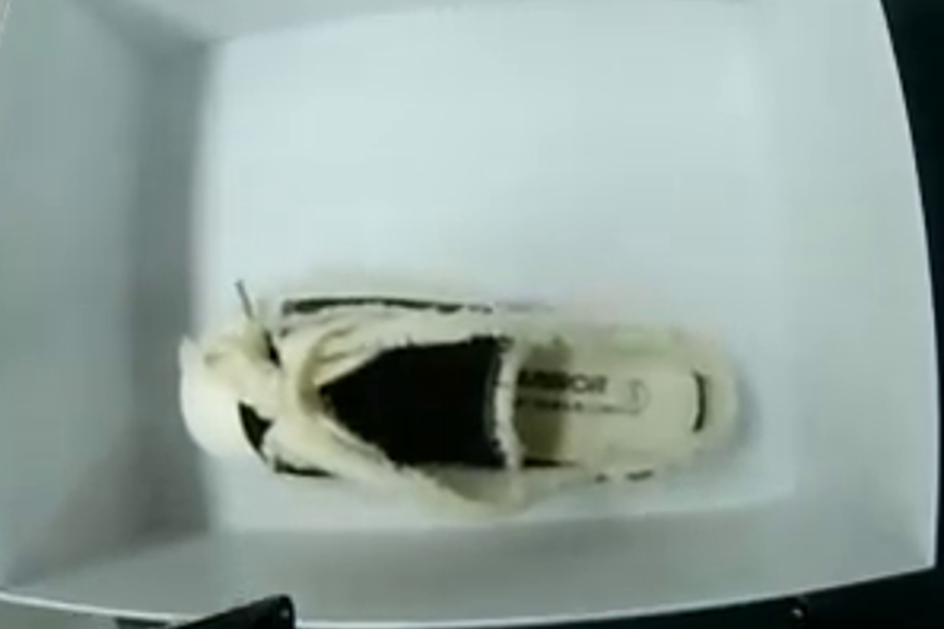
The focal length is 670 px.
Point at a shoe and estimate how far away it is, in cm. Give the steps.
Position in the image: (478, 408)
Opposite edges: (448, 506), (465, 307)
Apparent size = sqrt((465 - 448)^2 + (506 - 307)^2) = 200 px
Actual size: about 8.2 cm
Depth = focal length * actual size / apparent size = 670 * 8.2 / 200 = 27.5 cm
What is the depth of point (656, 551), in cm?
27.7
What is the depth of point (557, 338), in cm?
30.6
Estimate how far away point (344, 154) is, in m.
0.339
